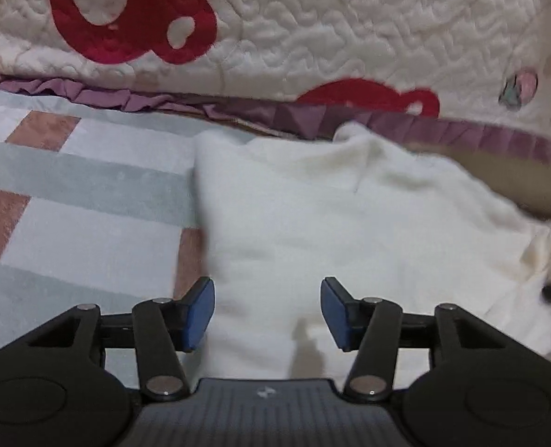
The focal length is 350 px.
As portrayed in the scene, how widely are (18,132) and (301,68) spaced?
326mm

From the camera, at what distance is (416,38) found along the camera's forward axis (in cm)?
34.5

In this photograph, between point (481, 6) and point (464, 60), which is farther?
point (464, 60)

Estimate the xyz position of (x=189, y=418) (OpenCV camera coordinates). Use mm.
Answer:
(-14, 33, 51)

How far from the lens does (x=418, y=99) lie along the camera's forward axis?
404mm

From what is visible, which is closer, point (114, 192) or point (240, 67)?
point (114, 192)

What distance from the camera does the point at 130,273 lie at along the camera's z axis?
0.776 feet

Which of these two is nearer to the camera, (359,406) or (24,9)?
(359,406)

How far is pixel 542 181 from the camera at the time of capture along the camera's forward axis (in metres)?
0.51

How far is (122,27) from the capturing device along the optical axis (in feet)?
1.05

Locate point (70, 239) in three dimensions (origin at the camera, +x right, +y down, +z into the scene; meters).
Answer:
(-0.158, 0.014, 0.235)

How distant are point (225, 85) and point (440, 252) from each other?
12.04 inches

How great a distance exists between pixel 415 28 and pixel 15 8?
0.49 metres

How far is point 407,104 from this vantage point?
40.9 cm

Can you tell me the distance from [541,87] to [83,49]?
2.099 ft

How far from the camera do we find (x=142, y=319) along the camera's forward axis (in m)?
0.09

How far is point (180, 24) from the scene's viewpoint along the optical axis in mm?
324
